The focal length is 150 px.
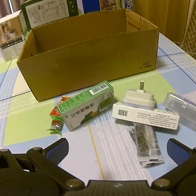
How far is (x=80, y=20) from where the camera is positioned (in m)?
0.451

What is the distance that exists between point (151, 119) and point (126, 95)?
67mm

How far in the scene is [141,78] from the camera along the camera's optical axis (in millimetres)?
386

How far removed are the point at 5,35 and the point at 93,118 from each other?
50.9 centimetres

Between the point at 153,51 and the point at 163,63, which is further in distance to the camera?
the point at 163,63

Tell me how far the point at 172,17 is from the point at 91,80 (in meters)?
0.855

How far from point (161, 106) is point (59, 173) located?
29.5 cm

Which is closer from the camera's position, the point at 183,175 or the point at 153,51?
the point at 183,175

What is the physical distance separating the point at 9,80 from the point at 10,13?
116.2cm

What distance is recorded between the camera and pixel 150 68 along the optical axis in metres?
0.398

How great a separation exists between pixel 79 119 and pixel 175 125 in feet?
0.604

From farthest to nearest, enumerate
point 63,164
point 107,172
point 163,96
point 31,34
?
1. point 31,34
2. point 163,96
3. point 63,164
4. point 107,172

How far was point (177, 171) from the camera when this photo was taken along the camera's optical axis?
62 millimetres

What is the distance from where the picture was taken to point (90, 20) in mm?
461

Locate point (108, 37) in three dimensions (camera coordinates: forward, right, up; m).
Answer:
(0.302, 0.019, 0.128)

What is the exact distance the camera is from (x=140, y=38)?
319 millimetres

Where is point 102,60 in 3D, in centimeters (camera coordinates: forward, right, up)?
(34.0, 1.0, 8.5)

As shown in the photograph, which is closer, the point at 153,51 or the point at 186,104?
the point at 186,104

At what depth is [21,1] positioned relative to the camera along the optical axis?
1.106 m

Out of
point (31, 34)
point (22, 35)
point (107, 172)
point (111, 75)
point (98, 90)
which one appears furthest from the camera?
point (22, 35)

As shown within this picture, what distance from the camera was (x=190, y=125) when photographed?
266 mm

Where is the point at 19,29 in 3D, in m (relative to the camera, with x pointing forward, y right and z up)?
(0.498, -0.320, 0.270)

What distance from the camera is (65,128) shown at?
0.311 metres
